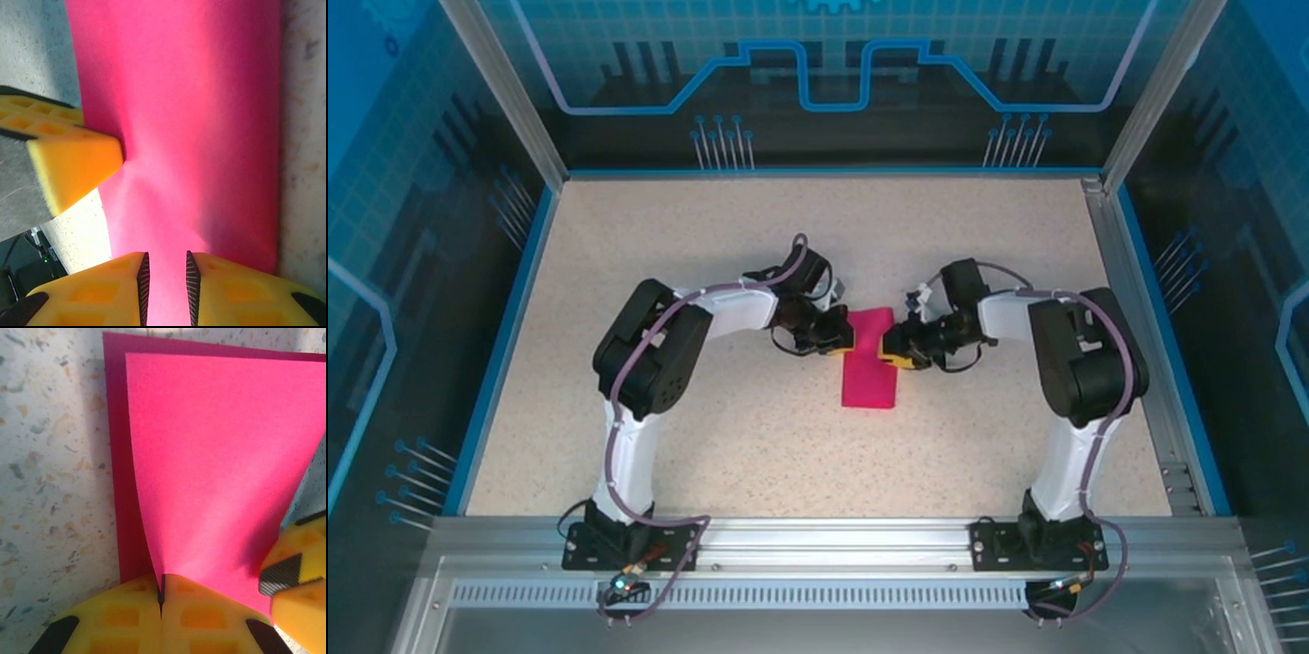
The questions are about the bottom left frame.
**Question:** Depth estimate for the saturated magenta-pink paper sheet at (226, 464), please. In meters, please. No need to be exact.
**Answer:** 0.09 m

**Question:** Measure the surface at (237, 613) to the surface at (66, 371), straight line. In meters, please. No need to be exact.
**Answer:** 0.07 m

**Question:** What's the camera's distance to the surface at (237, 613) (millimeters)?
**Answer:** 64 mm

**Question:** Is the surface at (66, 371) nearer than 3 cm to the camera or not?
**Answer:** no

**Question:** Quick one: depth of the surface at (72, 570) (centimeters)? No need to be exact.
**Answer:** 7 cm

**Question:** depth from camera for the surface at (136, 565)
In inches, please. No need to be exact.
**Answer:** 3 in

